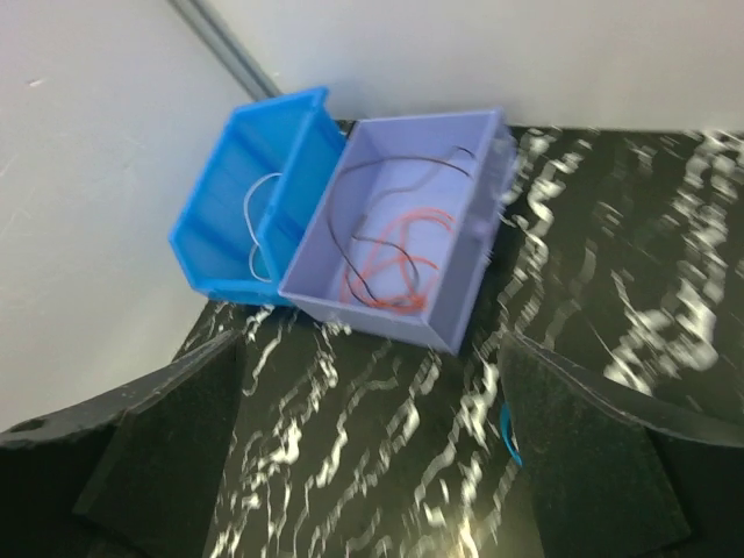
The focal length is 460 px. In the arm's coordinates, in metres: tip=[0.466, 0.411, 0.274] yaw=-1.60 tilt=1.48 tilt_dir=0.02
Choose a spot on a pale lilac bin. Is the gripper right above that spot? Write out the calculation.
Pale lilac bin: at (460, 252)
Going straight down, the gripper lands at: (531, 483)
Error right in the image ≈ -0.013 m
Error up in the image ≈ 0.177 m
Image right, in the arm's axes = (cos(yaw), sin(yaw)) = (cos(-1.60), sin(-1.60)) = (-0.029, -1.000)
Image up, in the arm's axes = (-sin(yaw), cos(yaw)) = (1.000, -0.029)
Move = error right × image right + error up × image up = -0.013 × (-0.029, -1.000) + 0.177 × (1.000, -0.029) = (0.177, 0.008) m
New position = tip + move = (0.466, 0.411) + (0.177, 0.008) = (0.643, 0.419) m
Length of the move = √(0.177² + 0.008²) = 0.177 m
Lined up (within 0.02 m)? 0.177 ≥ 0.02, so no
